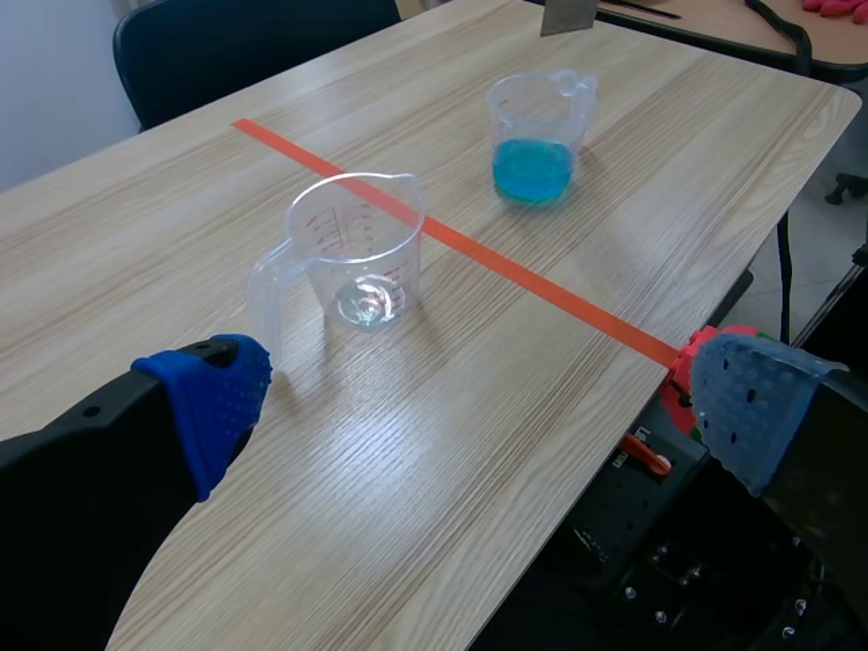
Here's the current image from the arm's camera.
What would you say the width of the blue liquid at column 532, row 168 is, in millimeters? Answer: 72 millimeters wide.
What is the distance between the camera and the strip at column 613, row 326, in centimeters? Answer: I'd estimate 40.2 centimeters.
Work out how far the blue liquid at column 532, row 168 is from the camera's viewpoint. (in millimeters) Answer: Around 473 millimeters.
